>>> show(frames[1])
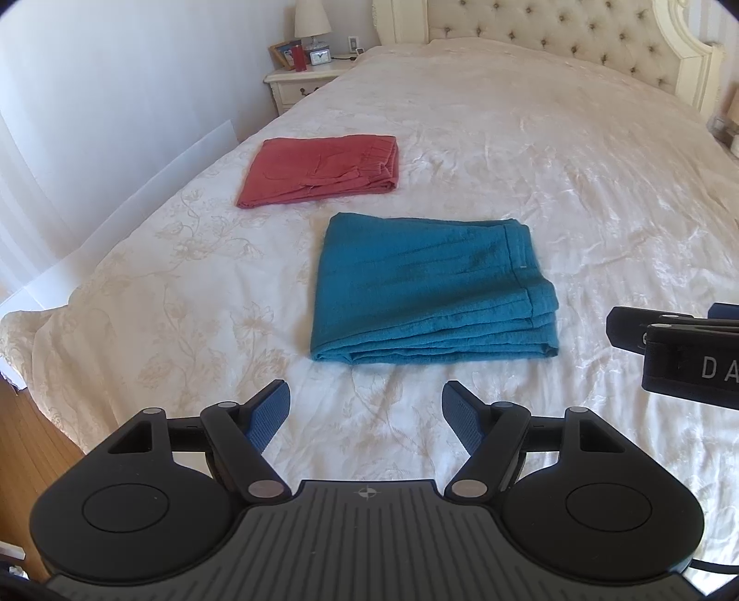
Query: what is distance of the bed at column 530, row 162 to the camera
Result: 64.2 cm.
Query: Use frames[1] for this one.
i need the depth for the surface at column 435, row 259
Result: 46.0 cm.
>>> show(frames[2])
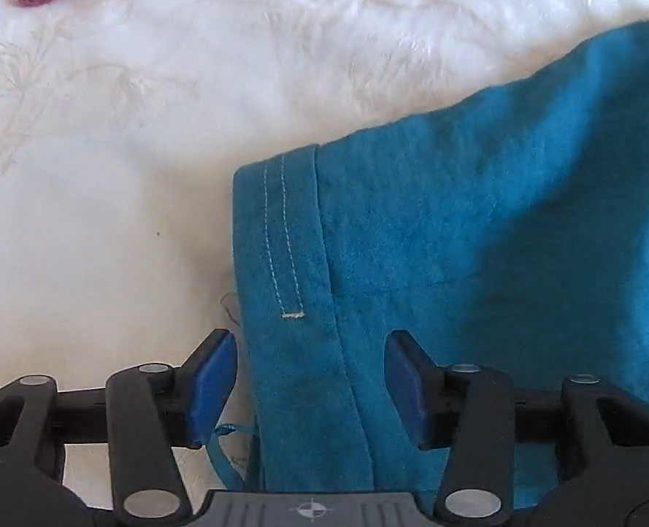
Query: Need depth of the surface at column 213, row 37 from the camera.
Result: 27.6 cm.
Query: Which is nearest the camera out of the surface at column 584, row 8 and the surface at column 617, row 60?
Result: The surface at column 617, row 60.
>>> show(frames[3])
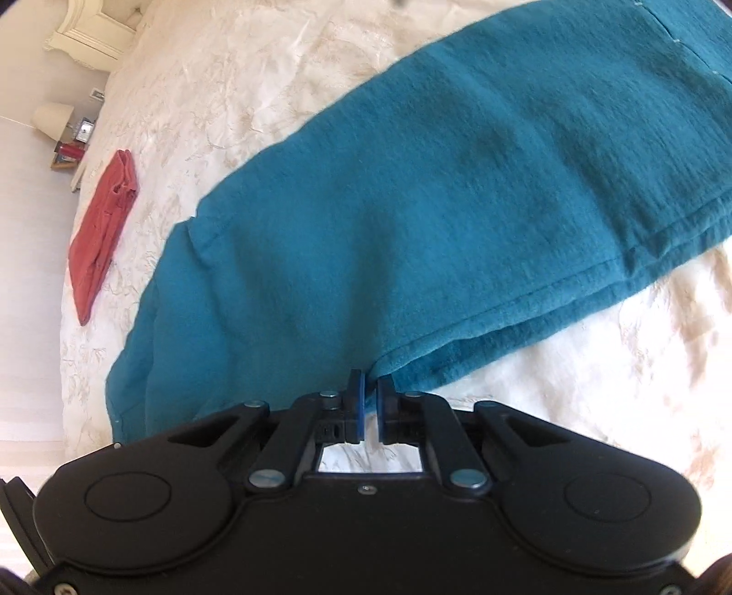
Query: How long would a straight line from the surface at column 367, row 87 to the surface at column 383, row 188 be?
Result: 10.0 cm.
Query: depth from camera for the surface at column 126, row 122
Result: 60.7 cm.
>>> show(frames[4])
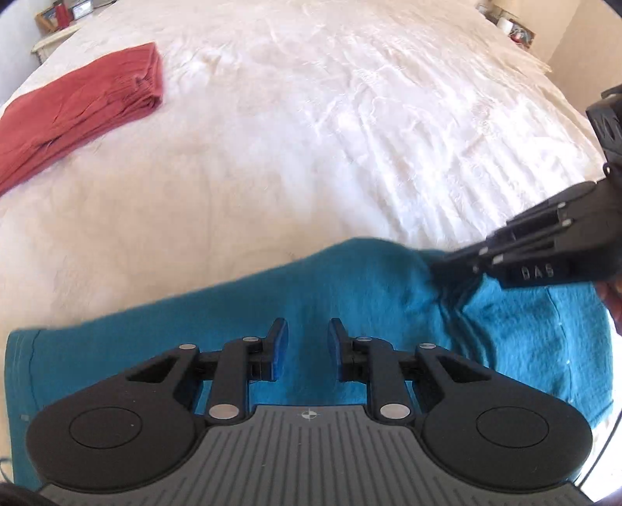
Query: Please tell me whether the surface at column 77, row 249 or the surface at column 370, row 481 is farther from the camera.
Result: The surface at column 77, row 249.
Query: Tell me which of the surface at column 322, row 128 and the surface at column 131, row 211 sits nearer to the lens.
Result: The surface at column 131, row 211.
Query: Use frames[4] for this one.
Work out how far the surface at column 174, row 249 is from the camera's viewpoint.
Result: 20.1 cm.
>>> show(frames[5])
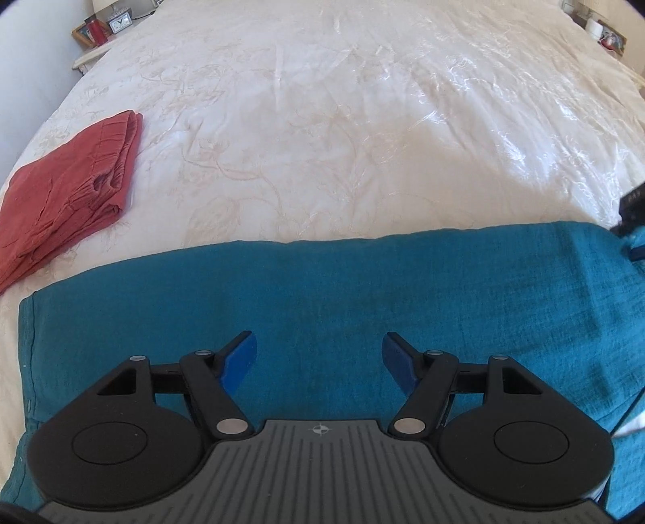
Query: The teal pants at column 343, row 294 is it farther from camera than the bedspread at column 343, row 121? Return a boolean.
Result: False
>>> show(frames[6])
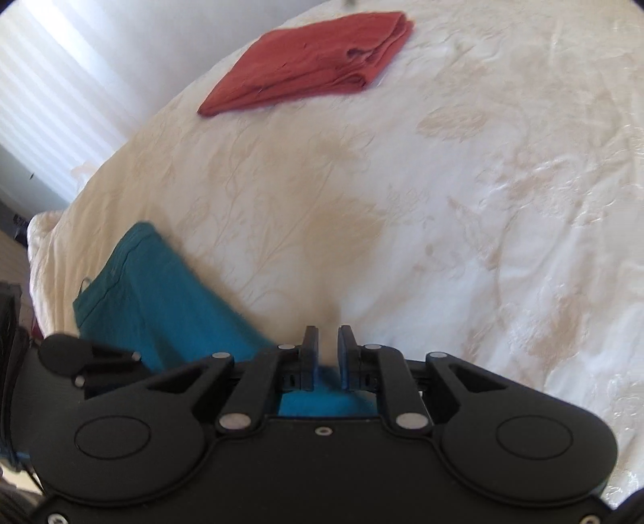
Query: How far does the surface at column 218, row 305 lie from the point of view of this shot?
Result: 20.6 cm.
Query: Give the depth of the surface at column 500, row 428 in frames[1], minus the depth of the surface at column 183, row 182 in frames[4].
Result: -14.3 cm.
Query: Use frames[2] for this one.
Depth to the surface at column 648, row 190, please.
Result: 20.3 cm.
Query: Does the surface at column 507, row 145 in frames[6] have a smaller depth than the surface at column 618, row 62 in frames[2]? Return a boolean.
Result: True
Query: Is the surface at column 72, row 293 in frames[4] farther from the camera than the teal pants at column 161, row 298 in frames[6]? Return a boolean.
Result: False
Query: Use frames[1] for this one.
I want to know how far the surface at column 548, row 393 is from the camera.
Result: 35.4 cm.
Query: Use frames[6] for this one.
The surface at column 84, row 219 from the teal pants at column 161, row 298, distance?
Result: 37.3 cm.
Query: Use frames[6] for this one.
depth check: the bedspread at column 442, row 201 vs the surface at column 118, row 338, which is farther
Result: The surface at column 118, row 338.
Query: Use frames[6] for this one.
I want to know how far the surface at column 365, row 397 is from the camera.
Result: 13.4 cm.
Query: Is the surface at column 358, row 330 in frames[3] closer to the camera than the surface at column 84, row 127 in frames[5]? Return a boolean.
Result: True
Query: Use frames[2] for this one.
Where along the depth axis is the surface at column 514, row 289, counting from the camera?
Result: 20.0 cm.
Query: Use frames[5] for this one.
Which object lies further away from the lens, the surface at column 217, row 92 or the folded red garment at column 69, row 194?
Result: The surface at column 217, row 92.
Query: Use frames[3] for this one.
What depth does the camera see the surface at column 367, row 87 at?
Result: 23.3 cm.
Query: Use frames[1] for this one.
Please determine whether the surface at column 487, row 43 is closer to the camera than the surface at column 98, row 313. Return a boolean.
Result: False
